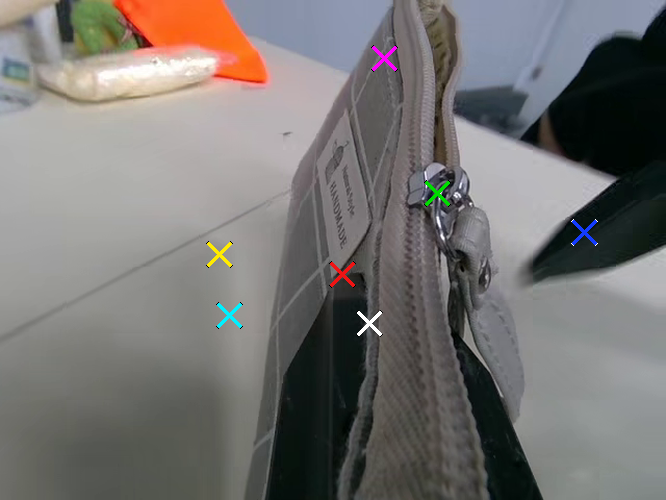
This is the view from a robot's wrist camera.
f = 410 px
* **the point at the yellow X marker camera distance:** 24 centimeters
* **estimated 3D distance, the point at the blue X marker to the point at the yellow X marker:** 19 centimeters
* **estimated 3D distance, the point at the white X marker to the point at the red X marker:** 4 centimeters
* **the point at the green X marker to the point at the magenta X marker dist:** 7 centimeters
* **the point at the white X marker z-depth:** 7 centimeters
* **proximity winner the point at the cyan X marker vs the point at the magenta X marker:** the point at the magenta X marker
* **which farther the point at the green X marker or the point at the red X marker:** the point at the red X marker
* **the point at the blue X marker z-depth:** 11 centimeters
